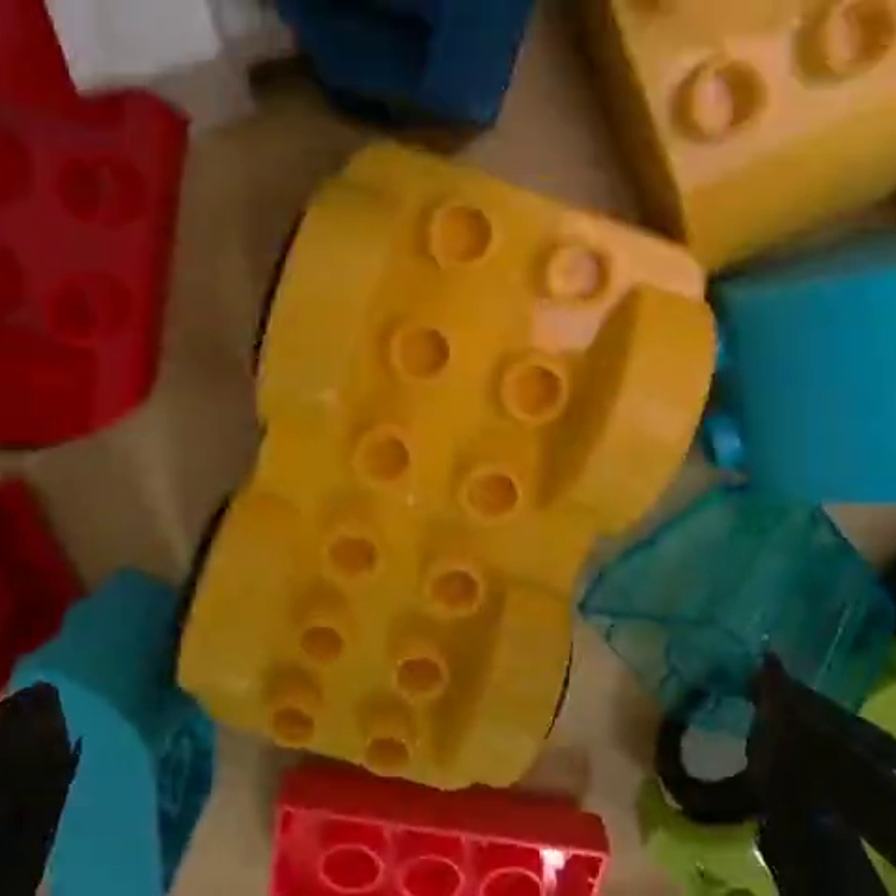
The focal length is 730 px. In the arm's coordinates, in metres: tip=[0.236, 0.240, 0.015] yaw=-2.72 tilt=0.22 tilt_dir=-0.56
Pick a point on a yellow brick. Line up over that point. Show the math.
Yellow brick: at (771, 111)
Going straight down, the gripper lands at: (423, 648)
Gap right in the image ≈ 0.043 m
Gap up in the image ≈ 0.076 m
Image right, in the arm's axes = (cos(yaw), sin(yaw)) = (cos(-2.72), sin(-2.72)) = (-0.912, -0.409)
Image up, in the arm's axes = (-sin(yaw), cos(yaw)) = (0.409, -0.912)
Move = gap right * image right + gap up * image up = 0.043 * (-0.912, -0.409) + 0.076 * (0.409, -0.912) = (-0.008, -0.087) m
Goal = tip + move = (0.236, 0.240) + (-0.008, -0.087) = (0.228, 0.153) m
Distance to move = sqrt((-0.008)^2 + (-0.087)^2) = 0.087 m
Already lined up (within 0.02 m)? 0.087 >= 0.02, so no
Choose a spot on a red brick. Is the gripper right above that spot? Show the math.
Red brick: at (437, 840)
Going straight down, the gripper lands at: (423, 648)
Gap right in the image ≈ 0.001 m
Gap up in the image ≈ -0.052 m
Image right, in the arm's axes = (cos(yaw), sin(yaw)) = (cos(-2.72), sin(-2.72)) = (-0.912, -0.409)
Image up, in the arm's axes = (-sin(yaw), cos(yaw)) = (0.409, -0.912)
Move = gap right * image right + gap up * image up = 0.001 * (-0.912, -0.409) + (-0.052) * (0.409, -0.912) = (-0.022, 0.047) m
Goal = tip + move = (0.236, 0.240) + (-0.022, 0.047) = (0.214, 0.287) m
Distance to move = sqrt((-0.022)^2 + 0.047^2) = 0.052 m
Lined up (within 0.02 m)? 0.052 >= 0.02, so no
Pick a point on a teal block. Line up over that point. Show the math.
Teal block: at (857, 374)
Going straight down, the gripper lands at: (423, 648)
Gap right in the image ≈ 0.057 m
Gap up in the image ≈ 0.042 m
Image right, in the arm's axes = (cos(yaw), sin(yaw)) = (cos(-2.72), sin(-2.72)) = (-0.912, -0.409)
Image up, in the arm's axes = (-sin(yaw), cos(yaw)) = (0.409, -0.912)
Move = gap right * image right + gap up * image up = 0.057 * (-0.912, -0.409) + 0.042 * (0.409, -0.912) = (-0.035, -0.062) m
Goal = tip + move = (0.236, 0.240) + (-0.035, -0.062) = (0.201, 0.178) m
Distance to move = sqrt((-0.035)^2 + (-0.062)^2) = 0.071 m
Already lined up (within 0.02 m)? 0.071 >= 0.02, so no
